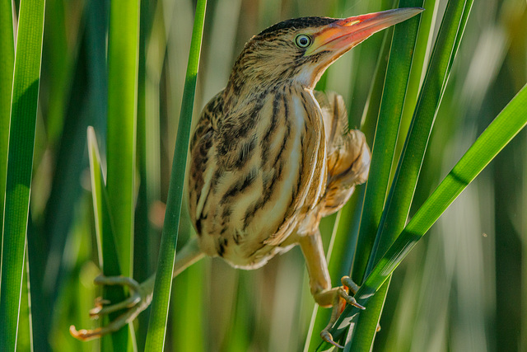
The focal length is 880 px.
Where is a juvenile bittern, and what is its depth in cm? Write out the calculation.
Pixel: (272, 159)
Opposite edges: (91, 337), (346, 18)
Apparent size = sqrt((346 - 91)**2 + (337 - 18)**2) = 408 px
True size ~ 21.0 cm
Distance = focal length * true size / apparent size = 880 * 21.0 / 408 = 45.3 cm
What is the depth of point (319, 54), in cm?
43.9
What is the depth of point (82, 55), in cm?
55.3
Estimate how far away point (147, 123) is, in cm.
49.6
